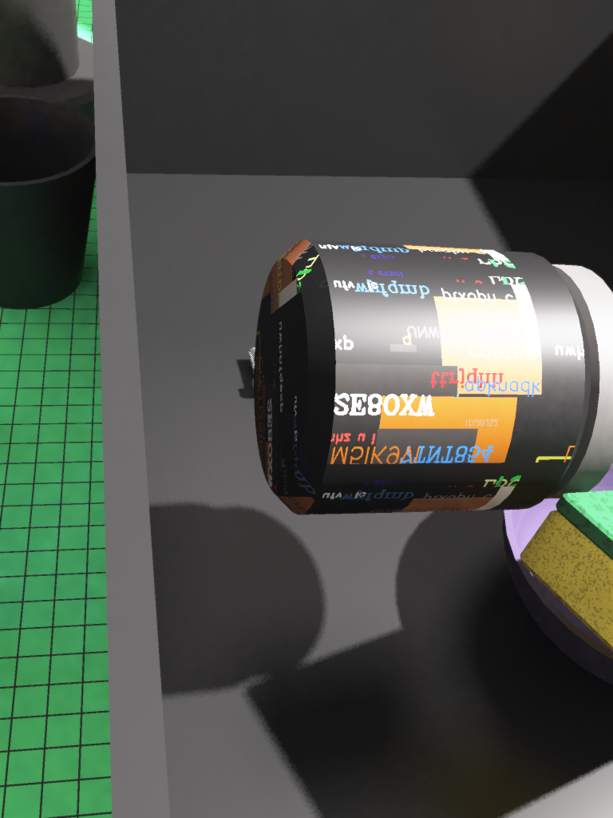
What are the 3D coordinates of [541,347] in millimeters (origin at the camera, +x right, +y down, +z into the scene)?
(67, -17, 258)

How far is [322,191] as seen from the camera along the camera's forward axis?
0.603 metres

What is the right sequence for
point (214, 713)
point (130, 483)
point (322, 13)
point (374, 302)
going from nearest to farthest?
point (130, 483) < point (374, 302) < point (214, 713) < point (322, 13)

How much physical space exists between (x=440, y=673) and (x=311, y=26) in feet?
1.257

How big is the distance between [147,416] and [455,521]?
0.155 metres

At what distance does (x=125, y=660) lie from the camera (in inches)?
4.41

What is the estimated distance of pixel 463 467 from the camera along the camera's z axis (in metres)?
0.261

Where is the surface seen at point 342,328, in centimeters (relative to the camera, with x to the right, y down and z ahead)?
(1.0, -2.2, 24.3)

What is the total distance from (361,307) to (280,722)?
0.565 feet

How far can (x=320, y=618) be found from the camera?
0.371 meters

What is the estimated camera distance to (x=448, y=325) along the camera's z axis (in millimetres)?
252

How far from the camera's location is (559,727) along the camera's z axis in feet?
1.148

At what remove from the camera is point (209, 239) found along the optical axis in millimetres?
549

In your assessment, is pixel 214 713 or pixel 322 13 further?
pixel 322 13

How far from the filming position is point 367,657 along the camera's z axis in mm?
361

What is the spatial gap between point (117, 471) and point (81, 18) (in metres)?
0.723

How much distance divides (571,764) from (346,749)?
0.280ft

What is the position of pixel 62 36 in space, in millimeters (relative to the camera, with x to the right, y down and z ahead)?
(-157, -239, 582)

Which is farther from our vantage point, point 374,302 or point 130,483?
point 374,302

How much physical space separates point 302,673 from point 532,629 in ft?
0.329

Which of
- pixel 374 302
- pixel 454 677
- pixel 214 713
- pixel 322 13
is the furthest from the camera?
pixel 322 13

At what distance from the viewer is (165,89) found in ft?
1.819

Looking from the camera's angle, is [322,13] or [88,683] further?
[322,13]
